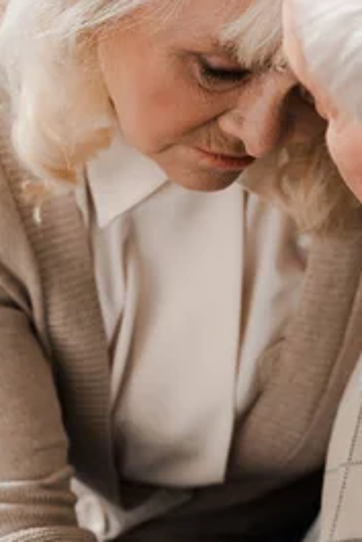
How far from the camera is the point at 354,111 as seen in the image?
107 cm

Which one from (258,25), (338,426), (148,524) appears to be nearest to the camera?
(258,25)

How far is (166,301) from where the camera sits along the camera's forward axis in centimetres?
160

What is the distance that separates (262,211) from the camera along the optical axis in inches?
61.9

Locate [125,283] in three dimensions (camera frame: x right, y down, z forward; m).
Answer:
(-0.05, 0.01, 1.59)

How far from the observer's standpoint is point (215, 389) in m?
1.62

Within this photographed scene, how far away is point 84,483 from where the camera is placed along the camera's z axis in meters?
1.74

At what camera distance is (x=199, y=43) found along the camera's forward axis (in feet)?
4.25

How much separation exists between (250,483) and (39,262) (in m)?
0.34

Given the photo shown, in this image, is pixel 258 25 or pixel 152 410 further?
pixel 152 410

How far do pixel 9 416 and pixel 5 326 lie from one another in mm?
81

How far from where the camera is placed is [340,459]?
1.48 m

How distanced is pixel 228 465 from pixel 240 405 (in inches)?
3.1

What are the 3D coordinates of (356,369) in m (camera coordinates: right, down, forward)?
(0.15, 0.09, 1.52)

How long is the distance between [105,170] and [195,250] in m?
0.11

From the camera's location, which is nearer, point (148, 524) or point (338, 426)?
point (338, 426)

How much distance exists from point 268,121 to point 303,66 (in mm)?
245

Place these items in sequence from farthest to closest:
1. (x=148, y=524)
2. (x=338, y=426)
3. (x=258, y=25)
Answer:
(x=148, y=524), (x=338, y=426), (x=258, y=25)

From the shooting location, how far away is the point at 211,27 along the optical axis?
1.28 meters

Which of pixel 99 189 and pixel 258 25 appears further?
pixel 99 189

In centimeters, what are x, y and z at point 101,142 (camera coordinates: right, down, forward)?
(-7, -11, 148)

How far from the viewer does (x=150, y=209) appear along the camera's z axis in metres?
1.56

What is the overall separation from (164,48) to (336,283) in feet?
1.12
